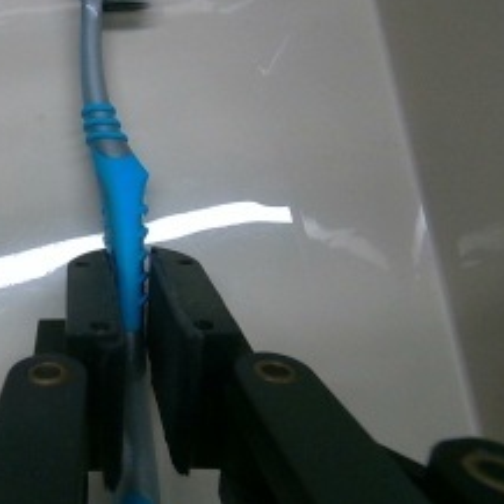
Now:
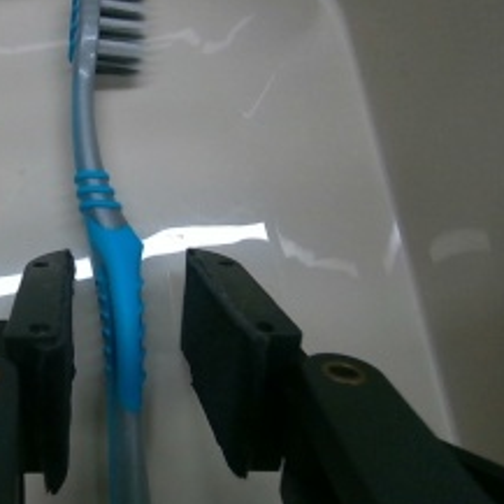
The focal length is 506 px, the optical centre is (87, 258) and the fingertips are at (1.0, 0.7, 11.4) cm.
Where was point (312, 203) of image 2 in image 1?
[334, 183]
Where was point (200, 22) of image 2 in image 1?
out of view
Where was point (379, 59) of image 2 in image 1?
[403, 27]
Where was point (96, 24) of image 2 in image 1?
out of view
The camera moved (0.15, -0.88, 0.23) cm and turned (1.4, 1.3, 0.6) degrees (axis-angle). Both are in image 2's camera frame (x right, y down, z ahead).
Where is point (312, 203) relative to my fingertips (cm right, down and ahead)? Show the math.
Match in image 1: (334, 183)
Lens distortion: small
With the camera's turn undone = (334, 183) rotated by (-1.4, -1.3, -0.6) degrees = (318, 194)
Parallax in y = 194 - 203 = -9 px, too small to triangulate
Depth by eye ≈ 11.9 cm
Right of the camera = (x - centre x) * depth / focal length = (312 - 87) * 11.9 / 506 = 5.3 cm
Down from the camera = (y - centre y) * depth / focal length = (203 - 258) * 11.9 / 506 = -1.3 cm
From the fingertips = (right, down, depth) - fingertips = (5.3, -1.3, 11.9) - (1.0, 0.7, 11.4) = (4.3, -2.0, 0.5) cm
Between the fingers? maybe
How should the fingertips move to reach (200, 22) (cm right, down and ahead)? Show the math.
Match in image 1: out of view, so can't triangulate
Depth by eye ≈ 12.9 cm
Right of the camera = (x - centre x) * depth / focal length = (200 - 87) * 12.9 / 506 = 2.9 cm
Down from the camera = (y - centre y) * depth / focal length = (22 - 258) * 12.9 / 506 = -6.0 cm
From the fingertips = (right, down, depth) - fingertips = (2.9, -6.0, 12.9) - (1.0, 0.7, 11.4) = (1.9, -6.7, 1.5) cm
Between the fingers? no
